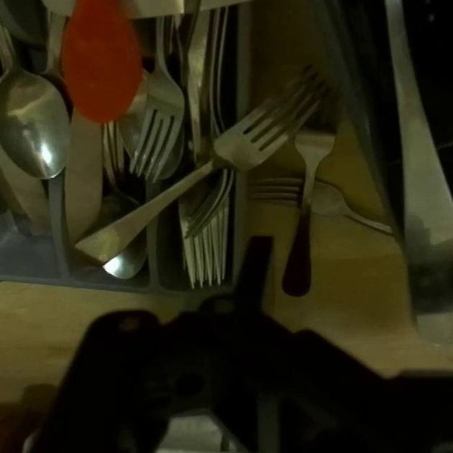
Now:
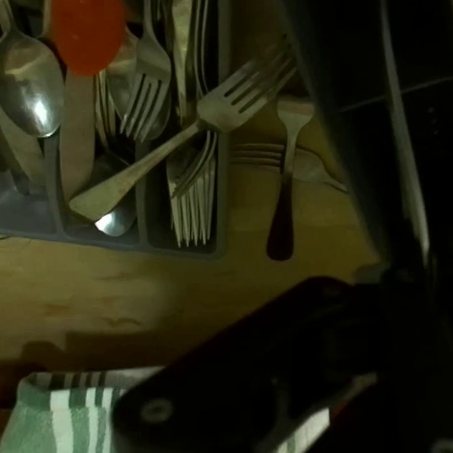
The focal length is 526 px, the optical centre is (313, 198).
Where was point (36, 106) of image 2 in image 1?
[40, 146]
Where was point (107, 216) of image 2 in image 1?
[116, 259]
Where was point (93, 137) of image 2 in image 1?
[101, 176]
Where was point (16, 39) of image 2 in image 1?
[18, 78]
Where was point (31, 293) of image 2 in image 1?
[32, 335]
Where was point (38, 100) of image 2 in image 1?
[42, 140]
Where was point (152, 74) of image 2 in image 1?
[164, 110]
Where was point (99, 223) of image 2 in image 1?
[108, 266]
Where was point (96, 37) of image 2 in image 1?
[111, 80]
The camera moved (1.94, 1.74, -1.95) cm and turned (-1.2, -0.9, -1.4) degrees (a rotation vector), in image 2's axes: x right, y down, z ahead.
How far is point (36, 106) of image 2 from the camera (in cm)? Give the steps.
Match in image 1: (40, 146)
Lens distortion: small
With the camera's turn undone = (40, 146) rotated by (1.2, 0.9, 1.4) degrees = (51, 129)
Parallax in y = 129 - 106 = 23 px
Pixels from centre = 129 - 198 = -69 px
Depth = (focal length × move down - pixels from centre × move ahead) / parallax = (526 × 1.74 - (-69) × (-1.95)) / 23 = (915.24 - 134.55) / 23 = 780.69 / 23 = 33.9 cm
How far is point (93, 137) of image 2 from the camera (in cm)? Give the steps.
Match in image 1: (101, 176)
Lens distortion: small
With the camera's turn undone = (101, 176) rotated by (1.2, 0.9, 1.4) degrees = (111, 160)
Parallax in y = 160 - 137 = 23 px
Pixels from centre = 160 - 198 = -38 px
Depth = (focal length × move down - pixels from centre × move ahead) / parallax = (526 × 1.74 - (-38) × (-1.95)) / 23 = (915.24 - 74.1) / 23 = 841.14 / 23 = 36.6 cm
